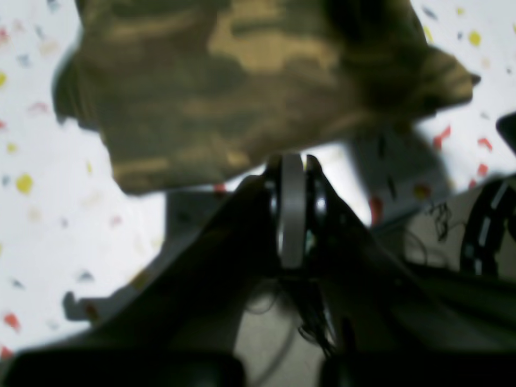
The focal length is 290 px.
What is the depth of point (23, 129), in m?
0.176
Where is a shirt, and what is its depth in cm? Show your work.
Position in the image: (243, 81)
Opposite edges: (79, 96), (471, 96)
Span in the image = 471 - 79 = 392 px
Real span ~ 25.7 cm
Depth = focal length * real span / span in the image = 290 * 25.7 / 392 = 19.0 cm
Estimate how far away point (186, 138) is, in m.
0.184
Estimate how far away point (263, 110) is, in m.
0.193
